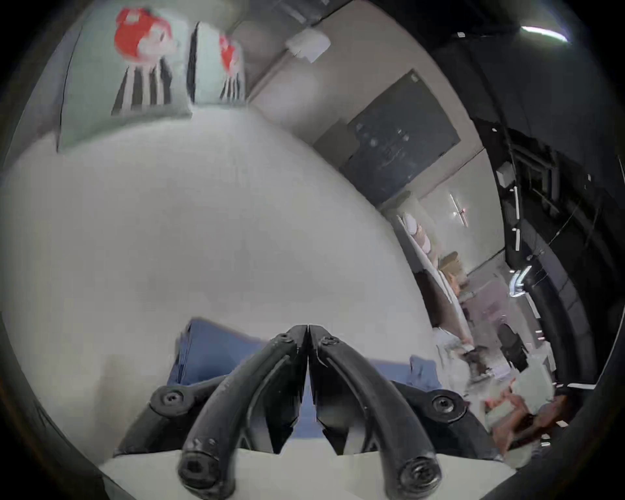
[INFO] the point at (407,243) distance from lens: 2.4 m
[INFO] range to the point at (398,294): 0.7 m
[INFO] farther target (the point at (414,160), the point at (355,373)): the point at (414,160)
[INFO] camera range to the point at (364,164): 2.7 m
